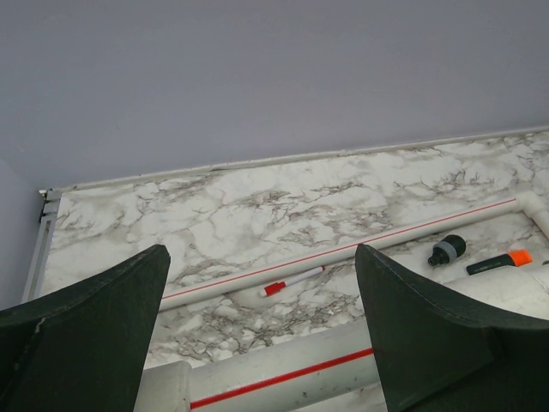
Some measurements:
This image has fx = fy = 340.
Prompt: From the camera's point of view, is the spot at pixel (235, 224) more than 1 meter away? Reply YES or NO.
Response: NO.

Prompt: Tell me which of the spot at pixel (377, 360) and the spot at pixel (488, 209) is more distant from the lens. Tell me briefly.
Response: Probably the spot at pixel (488, 209).

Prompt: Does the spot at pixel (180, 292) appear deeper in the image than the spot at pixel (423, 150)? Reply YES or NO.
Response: NO.

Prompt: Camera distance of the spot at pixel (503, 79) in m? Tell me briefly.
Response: The spot at pixel (503, 79) sits about 0.605 meters away.

